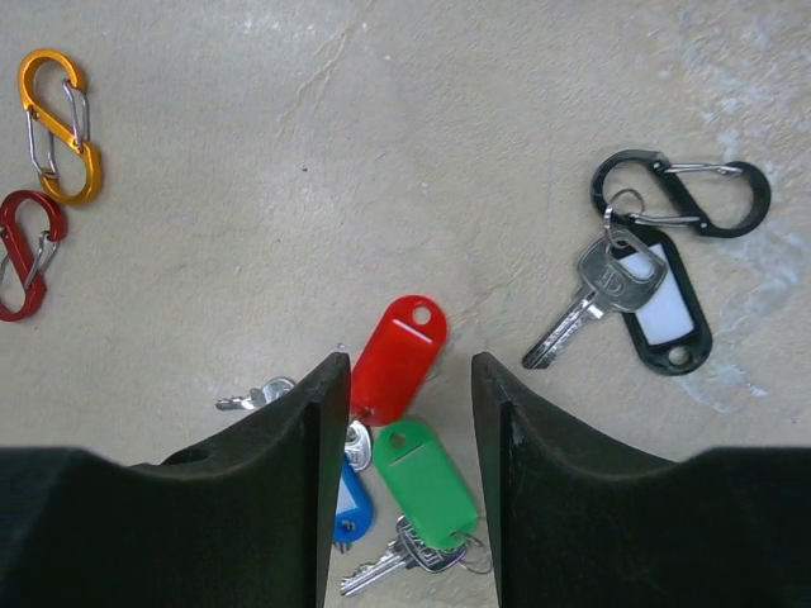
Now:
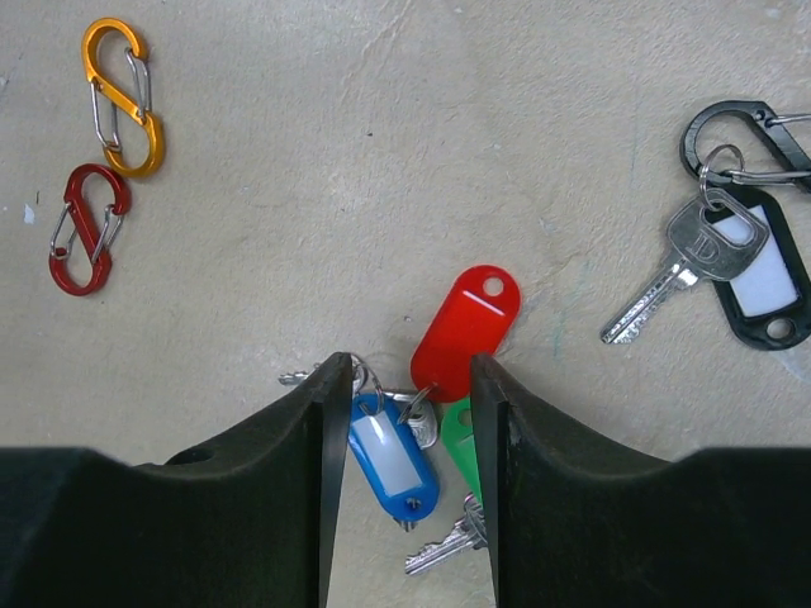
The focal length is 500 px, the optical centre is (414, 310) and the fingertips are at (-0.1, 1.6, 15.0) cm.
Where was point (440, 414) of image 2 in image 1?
[373, 437]
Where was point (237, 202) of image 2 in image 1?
[175, 230]
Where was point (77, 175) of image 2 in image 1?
[11, 201]
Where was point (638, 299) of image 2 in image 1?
[554, 328]
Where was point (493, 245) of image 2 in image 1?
[421, 276]
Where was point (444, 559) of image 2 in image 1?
[378, 579]
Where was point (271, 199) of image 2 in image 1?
[209, 229]
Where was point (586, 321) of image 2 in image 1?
[508, 348]
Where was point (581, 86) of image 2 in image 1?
[499, 131]
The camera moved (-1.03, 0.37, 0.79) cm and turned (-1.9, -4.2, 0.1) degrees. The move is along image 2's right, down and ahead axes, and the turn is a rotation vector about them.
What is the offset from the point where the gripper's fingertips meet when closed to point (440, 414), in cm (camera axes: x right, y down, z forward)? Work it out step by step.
Same point in image 1: (373, 437)
Lens distortion: small
Corrected for the turn = (373, 437) rotated by (1.9, 4.2, -0.1) degrees = (410, 419)
Disparity in x = 410 - 440 = -30 px
Pixels from centre = 410 - 414 = -4 px
Depth = (focal length × move right - pixels from centre × move ahead) / disparity = (500 × (-1.03) - (-4) × 0.79) / (-30) = (-515 - (-3.16)) / (-30) = -511.84 / (-30) = 17.1 cm
Right of the camera = (x - centre x) × depth / focal length = (440 - 414) × 17.1 / 500 = 0.9 cm
Down from the camera = (y - centre y) × depth / focal length = (414 - 310) × 17.1 / 500 = 3.6 cm
Offset = (right, down, depth) - fingertips = (0.9, 3.6, 17.1) - (-0.1, 1.6, 15.0) = (1.0, 2.0, 2.1) cm
If I closed now, would that point be between the fingertips? no
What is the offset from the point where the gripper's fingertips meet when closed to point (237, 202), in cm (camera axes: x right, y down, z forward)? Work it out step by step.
Same point in image 1: (175, 230)
Lens distortion: small
Corrected for the turn = (175, 230) rotated by (1.9, 4.2, -0.1) degrees = (217, 216)
Disparity in x = 217 - 237 = -20 px
Pixels from centre = 217 - 414 = -197 px
Depth = (focal length × move right - pixels from centre × move ahead) / disparity = (500 × (-1.03) - (-197) × 0.79) / (-20) = (-515 - (-155.63)) / (-20) = -359.37 / (-20) = 18.0 cm
Right of the camera = (x - centre x) × depth / focal length = (237 - 414) × 18.0 / 500 = -6.4 cm
Down from the camera = (y - centre y) × depth / focal length = (202 - 310) × 18.0 / 500 = -3.9 cm
Offset = (right, down, depth) - fingertips = (-6.4, -3.9, 18.0) - (-0.1, 1.6, 15.0) = (-6.3, -5.5, 3.0) cm
If I closed now, would that point be between the fingertips? no
